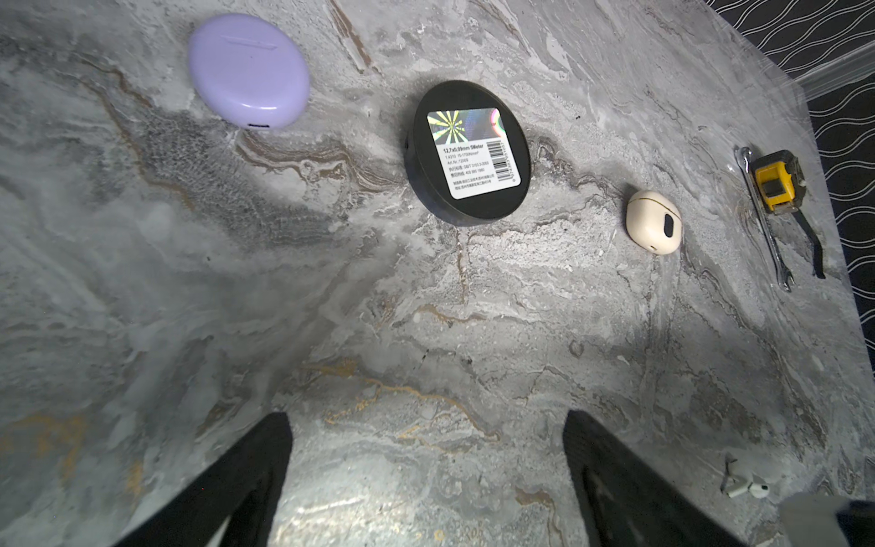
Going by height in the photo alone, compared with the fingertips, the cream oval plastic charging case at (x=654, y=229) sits higher.
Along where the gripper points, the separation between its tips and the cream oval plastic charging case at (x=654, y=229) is 6.8 inches.
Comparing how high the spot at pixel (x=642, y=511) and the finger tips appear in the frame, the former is lower.
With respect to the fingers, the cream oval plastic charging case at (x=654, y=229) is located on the right.
